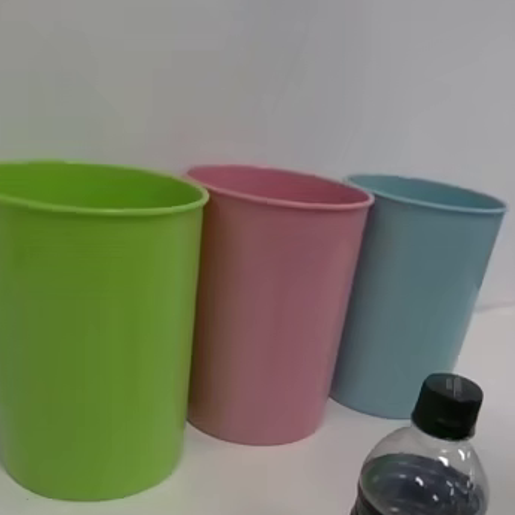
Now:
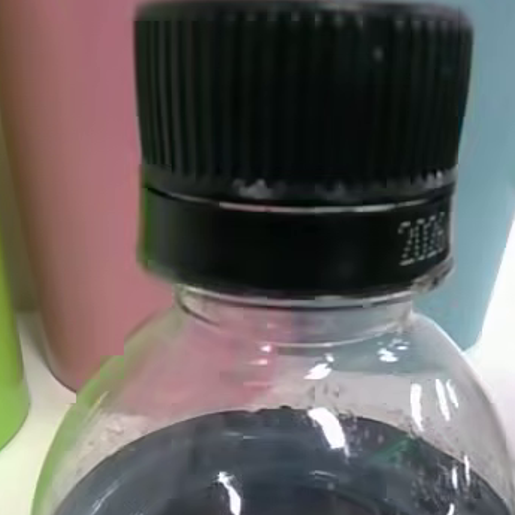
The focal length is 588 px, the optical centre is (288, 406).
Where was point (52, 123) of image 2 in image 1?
[231, 295]
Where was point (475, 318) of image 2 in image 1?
hidden
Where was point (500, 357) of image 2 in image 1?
hidden
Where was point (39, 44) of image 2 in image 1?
[233, 261]
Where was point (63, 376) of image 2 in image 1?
[198, 423]
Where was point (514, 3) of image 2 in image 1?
[465, 236]
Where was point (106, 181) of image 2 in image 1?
[254, 324]
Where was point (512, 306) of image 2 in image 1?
hidden
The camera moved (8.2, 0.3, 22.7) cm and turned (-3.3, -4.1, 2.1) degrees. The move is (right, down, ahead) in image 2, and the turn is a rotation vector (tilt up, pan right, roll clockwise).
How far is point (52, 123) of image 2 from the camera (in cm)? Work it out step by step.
In image 1: (231, 295)
Lens distortion: small
Without the rotation = (231, 295) rotated by (3.3, 4.1, -2.1) degrees = (268, 262)
Parallax in x = 268 - 52 = 216 px
Pixels from centre = 268 - 288 = -20 px
Depth = (focal length * move right - pixels from centre * move ahead) / parallax = (588 * 8.2 - (-20) * 22.7) / 216 = (4821.6 - (-454)) / 216 = 5275.6 / 216 = 24.4 cm
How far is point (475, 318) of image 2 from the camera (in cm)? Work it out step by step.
In image 1: hidden, so can't triangulate
Depth by eye ≈ 39.0 cm
